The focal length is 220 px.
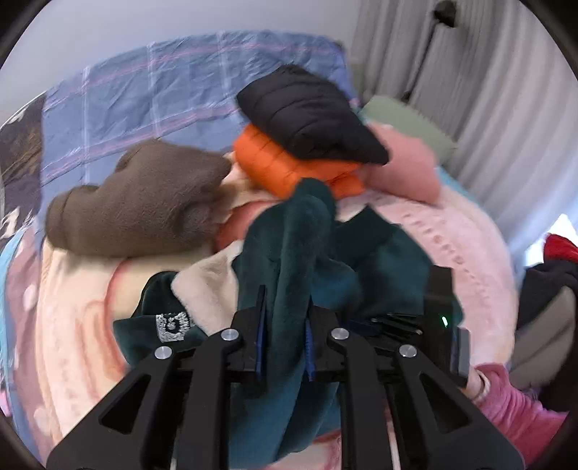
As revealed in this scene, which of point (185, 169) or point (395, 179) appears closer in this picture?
point (185, 169)

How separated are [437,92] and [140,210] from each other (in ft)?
4.19

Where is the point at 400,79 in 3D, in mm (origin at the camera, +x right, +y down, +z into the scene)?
(630, -862, 874)

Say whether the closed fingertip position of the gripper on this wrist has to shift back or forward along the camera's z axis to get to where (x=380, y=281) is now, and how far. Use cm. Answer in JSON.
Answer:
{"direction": "forward", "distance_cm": 13.1}

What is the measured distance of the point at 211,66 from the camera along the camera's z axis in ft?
2.15

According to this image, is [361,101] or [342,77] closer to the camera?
[342,77]

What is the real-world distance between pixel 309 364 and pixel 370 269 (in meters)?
0.23

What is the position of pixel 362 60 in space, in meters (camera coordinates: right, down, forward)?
(0.471, -1.084, 0.995)

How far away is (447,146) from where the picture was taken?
73.3 cm

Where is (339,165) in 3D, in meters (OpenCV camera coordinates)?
(0.099, -0.133, 0.401)

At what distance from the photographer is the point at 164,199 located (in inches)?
10.60

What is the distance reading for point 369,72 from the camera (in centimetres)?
100.8

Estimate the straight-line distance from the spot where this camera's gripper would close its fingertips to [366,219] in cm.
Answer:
20.7

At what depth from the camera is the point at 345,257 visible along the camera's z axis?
27.8cm

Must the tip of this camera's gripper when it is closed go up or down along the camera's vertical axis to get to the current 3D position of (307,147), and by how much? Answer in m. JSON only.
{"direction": "up", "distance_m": 0.184}

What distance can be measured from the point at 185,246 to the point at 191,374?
265mm

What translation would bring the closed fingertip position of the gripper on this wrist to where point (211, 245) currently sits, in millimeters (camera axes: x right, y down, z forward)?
(-120, -17, 204)

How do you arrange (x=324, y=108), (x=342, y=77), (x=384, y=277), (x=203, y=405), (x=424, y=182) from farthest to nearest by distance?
(x=342, y=77), (x=424, y=182), (x=324, y=108), (x=384, y=277), (x=203, y=405)

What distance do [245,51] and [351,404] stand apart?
42.00 inches

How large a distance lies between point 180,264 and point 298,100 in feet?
1.16

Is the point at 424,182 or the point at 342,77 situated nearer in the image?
the point at 424,182

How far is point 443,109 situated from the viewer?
75.9 cm

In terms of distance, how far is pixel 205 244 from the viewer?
1.066 feet

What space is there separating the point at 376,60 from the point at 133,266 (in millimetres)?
1488

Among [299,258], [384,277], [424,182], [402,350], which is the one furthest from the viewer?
[424,182]

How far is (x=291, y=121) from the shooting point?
0.35m

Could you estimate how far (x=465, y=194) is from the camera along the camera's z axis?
583mm
